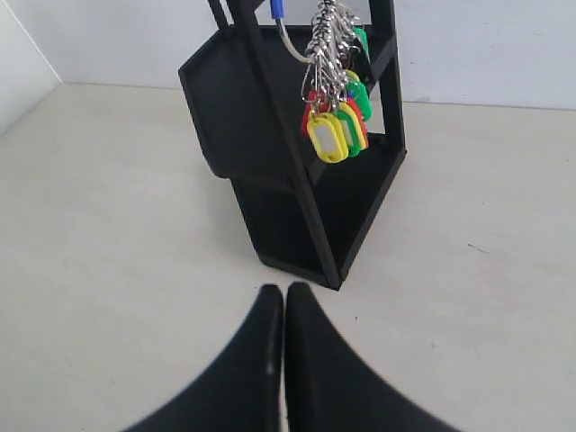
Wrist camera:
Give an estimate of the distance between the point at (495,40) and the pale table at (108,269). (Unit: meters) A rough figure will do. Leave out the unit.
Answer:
0.58
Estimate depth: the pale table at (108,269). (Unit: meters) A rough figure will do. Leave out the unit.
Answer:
0.61
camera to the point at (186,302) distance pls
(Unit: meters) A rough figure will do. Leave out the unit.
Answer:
0.53
